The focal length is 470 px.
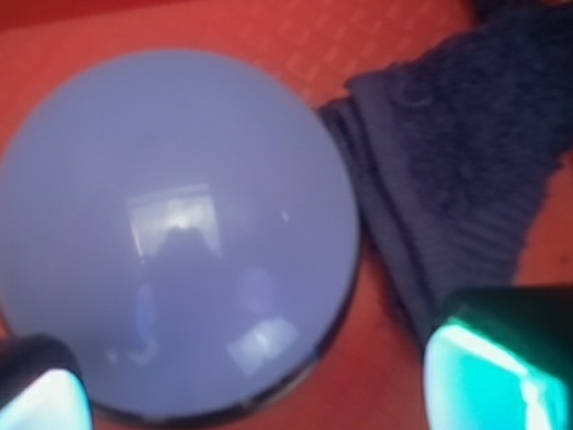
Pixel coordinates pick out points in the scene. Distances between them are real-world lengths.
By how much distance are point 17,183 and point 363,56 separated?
0.097m

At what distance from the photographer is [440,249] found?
0.110 meters

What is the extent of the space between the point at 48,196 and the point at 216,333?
3.9cm

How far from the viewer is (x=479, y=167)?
110mm

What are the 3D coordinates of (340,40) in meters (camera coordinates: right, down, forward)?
(0.016, -0.051, 0.133)

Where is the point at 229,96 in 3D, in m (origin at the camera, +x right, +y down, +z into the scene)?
(-0.011, -0.023, 0.089)

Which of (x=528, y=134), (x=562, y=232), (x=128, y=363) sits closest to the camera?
(x=128, y=363)

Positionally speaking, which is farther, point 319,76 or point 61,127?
point 319,76

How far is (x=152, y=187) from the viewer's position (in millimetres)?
81

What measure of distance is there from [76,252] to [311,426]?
73mm

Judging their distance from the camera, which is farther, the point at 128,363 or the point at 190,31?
the point at 190,31

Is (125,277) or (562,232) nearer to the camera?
(125,277)

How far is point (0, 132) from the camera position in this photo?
114 mm

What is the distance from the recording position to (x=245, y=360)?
0.081 m

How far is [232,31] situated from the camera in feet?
0.421

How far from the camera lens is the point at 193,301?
0.080 m

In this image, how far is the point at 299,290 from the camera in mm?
85

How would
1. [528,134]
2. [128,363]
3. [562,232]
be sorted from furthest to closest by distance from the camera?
[562,232], [528,134], [128,363]

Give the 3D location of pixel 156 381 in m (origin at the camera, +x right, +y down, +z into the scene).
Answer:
(-0.022, 0.029, 0.078)

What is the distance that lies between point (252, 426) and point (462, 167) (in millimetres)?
80

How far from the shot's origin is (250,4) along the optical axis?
130 millimetres

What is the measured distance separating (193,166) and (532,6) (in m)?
0.104

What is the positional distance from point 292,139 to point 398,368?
7.0cm
